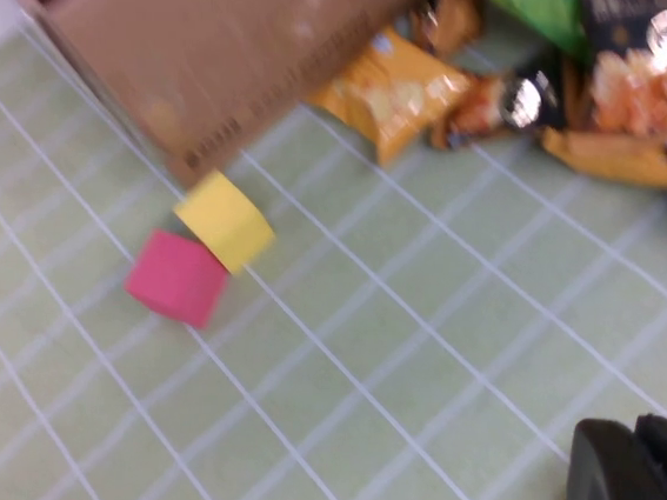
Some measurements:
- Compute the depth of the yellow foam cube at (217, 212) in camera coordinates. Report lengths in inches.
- 16.0 in, roughly.
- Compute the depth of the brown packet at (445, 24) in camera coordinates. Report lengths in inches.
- 17.2 in, roughly.
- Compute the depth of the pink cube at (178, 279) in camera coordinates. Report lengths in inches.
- 15.5 in, roughly.
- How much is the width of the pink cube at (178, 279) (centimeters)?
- Somewhere near 5.1 cm.
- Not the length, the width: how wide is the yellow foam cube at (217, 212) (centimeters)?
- It measures about 3.5 cm.
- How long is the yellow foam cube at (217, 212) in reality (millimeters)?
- It's 53 mm long.
